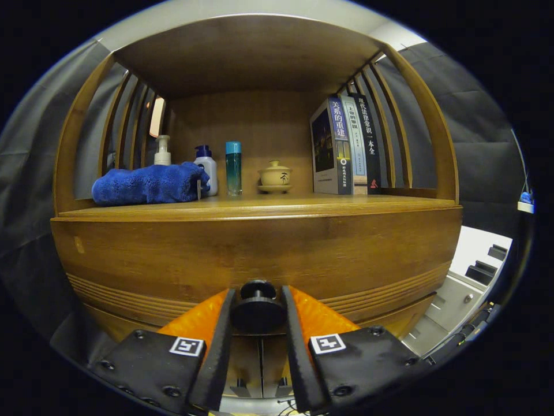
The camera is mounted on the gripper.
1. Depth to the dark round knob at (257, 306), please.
roughly 4.3 inches
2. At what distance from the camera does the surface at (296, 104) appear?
roughly 19.9 inches
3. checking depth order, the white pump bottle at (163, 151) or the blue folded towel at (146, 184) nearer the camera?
the blue folded towel
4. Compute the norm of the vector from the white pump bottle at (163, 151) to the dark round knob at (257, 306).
roughly 18.4 inches
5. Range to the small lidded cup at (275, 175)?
roughly 17.0 inches
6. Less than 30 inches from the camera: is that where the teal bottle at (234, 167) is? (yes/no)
yes
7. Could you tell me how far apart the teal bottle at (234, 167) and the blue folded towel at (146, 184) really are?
roughly 9.7 inches
